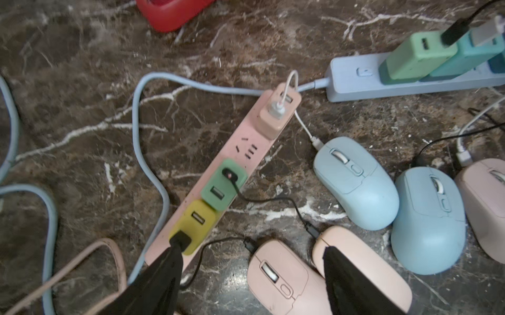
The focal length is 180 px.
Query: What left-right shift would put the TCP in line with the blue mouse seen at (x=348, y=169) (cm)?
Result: right 10.6
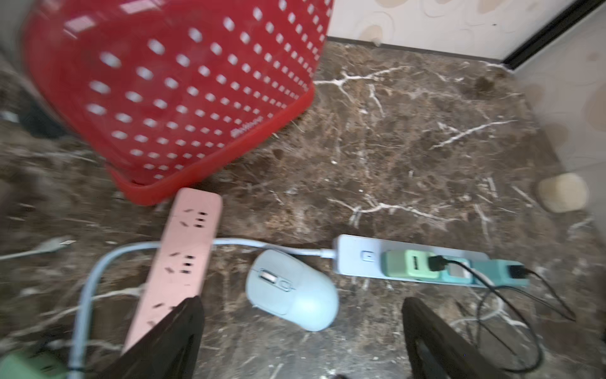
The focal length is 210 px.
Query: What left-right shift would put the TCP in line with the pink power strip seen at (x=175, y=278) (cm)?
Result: left 11.7
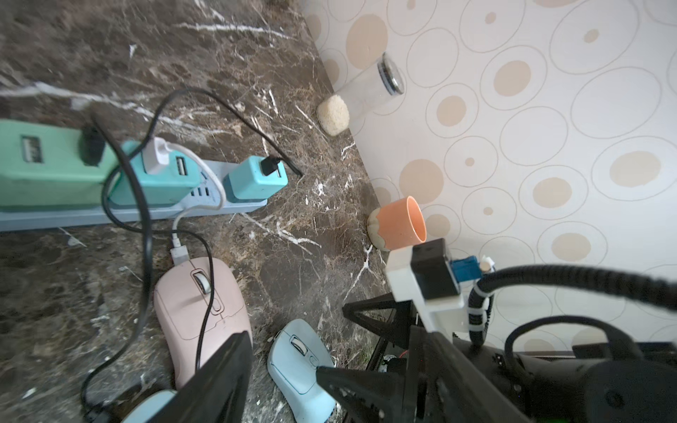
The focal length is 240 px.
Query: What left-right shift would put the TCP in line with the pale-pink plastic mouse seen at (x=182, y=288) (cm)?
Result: left 11.5
